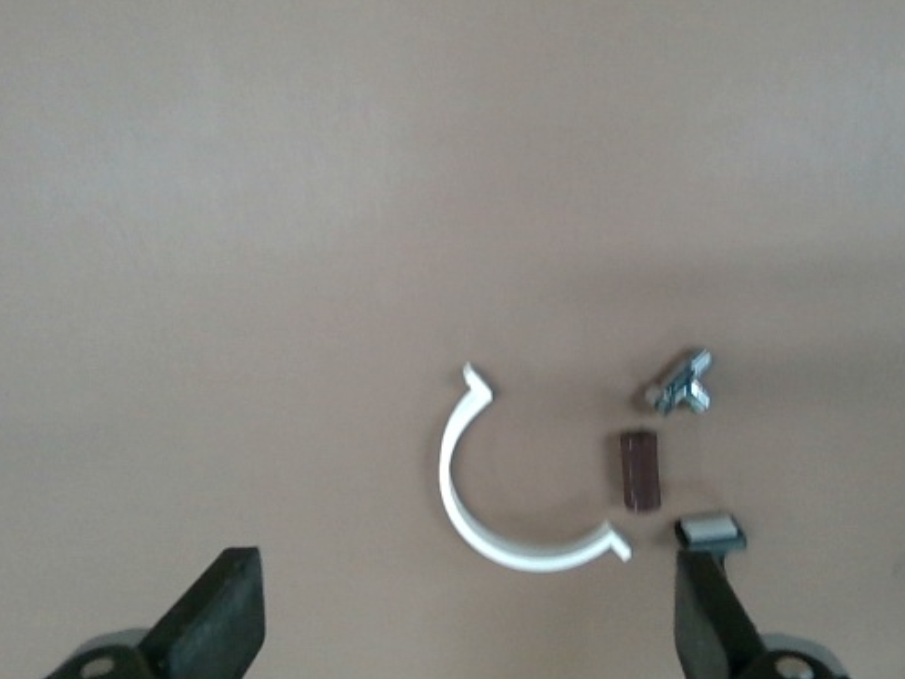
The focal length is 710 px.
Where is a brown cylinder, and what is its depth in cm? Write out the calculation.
Pixel: (639, 444)
Edges: (637, 431), (643, 512)
Size in the image = √((643 - 637)² + (512 - 431)²) = 81 px
Physical size ≈ 6.5 cm
Distance from the camera = focal length × physical size / size in the image = 710 × 6.5 / 81 = 57.0 cm
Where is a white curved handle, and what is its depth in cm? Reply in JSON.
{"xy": [526, 557], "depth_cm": 56.3}
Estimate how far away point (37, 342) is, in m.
0.530
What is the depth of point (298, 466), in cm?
55.8
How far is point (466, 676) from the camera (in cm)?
59.5
